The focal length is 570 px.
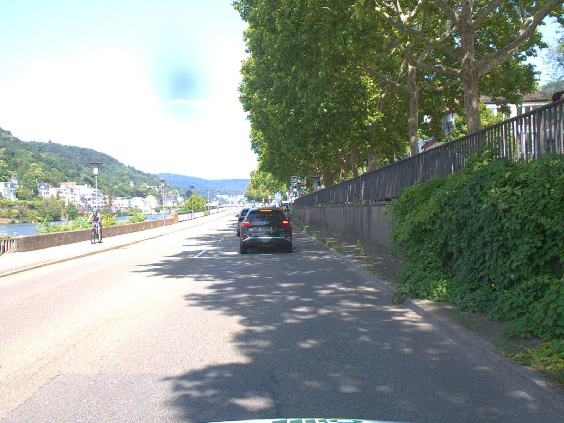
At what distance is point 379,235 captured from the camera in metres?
17.4

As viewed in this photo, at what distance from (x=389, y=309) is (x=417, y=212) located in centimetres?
279

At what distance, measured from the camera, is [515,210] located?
21.4 feet

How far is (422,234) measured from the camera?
1052cm

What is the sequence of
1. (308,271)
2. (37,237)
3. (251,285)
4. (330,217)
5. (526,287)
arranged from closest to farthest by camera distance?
(526,287) → (251,285) → (308,271) → (37,237) → (330,217)

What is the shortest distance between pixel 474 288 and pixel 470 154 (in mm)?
2675

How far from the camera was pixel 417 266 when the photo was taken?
10.4 metres

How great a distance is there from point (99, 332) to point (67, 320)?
1138 mm

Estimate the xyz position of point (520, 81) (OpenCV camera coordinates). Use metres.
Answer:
(11.33, -5.88, 26.86)

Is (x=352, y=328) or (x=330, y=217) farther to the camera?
(x=330, y=217)

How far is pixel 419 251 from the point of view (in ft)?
34.4

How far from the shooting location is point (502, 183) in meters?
7.31

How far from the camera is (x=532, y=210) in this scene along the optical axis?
21.6 feet

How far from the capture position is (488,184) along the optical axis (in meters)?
8.07

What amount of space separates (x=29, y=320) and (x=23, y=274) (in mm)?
8076

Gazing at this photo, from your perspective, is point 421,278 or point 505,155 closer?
point 505,155

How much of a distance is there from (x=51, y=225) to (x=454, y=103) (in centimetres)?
2559

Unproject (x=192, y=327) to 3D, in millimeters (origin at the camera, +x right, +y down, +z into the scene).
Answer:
(-1173, 1451, 7482)

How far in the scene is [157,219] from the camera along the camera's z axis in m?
57.9

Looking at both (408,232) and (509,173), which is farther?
(408,232)

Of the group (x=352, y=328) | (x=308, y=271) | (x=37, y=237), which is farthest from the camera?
(x=37, y=237)

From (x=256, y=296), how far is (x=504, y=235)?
4554mm

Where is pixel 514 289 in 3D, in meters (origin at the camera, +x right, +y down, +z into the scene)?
(2.90, 0.93, 7.09)
